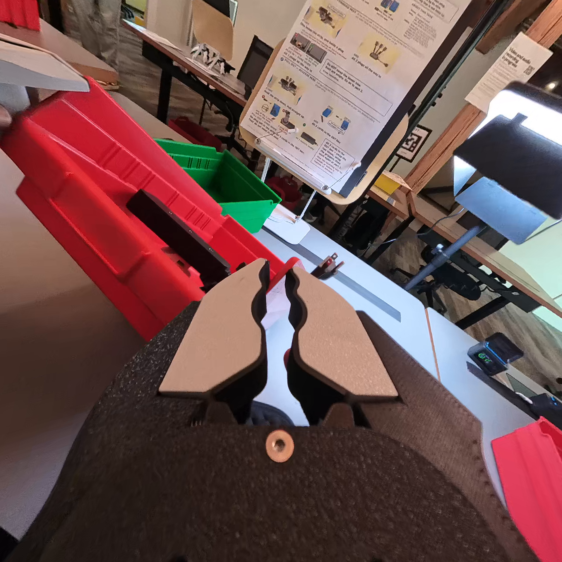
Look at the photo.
(1) Distance from the surface at [75, 10] to the surface at [504, 436]?
A. 1397.3 centimeters B. 210.4 centimeters C. 743.3 centimeters D. 395.4 centimeters
Solution: D. 395.4 centimeters
(2) How much farther off is the surface at [490, 287] than the surface at [533, 210]?
A. 494.9 centimeters B. 236.5 centimeters C. 113.1 centimeters D. 1035.3 centimeters
Solution: C. 113.1 centimeters
(3) Of the surface at [332, 301] and the surface at [236, 388], which lies nearer to the camera?
A. the surface at [332, 301] B. the surface at [236, 388]
Solution: B. the surface at [236, 388]
